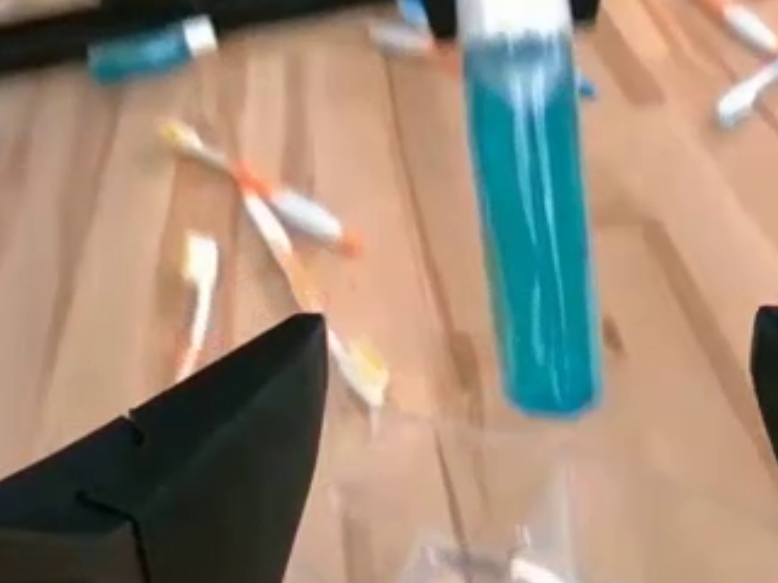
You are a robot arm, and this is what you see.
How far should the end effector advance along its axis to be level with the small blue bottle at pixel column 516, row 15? 0.049 m
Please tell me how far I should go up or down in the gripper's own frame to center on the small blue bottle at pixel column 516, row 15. 0.040 m up
